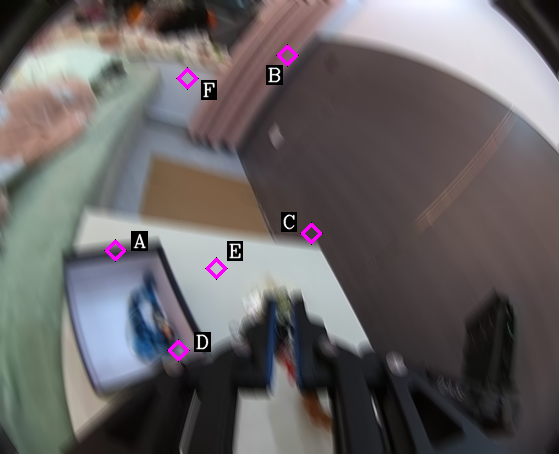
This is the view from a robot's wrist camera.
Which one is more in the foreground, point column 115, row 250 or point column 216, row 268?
Point column 115, row 250

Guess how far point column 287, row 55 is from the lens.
Roughly 47.1 in

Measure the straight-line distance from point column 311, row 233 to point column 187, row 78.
Roughly 52.9 in

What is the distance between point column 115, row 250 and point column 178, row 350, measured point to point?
Roughly 4.5 in

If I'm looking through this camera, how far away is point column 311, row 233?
Roughly 38.6 in

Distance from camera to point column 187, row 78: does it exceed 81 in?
No

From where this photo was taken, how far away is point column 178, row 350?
Roughly 7.0 in

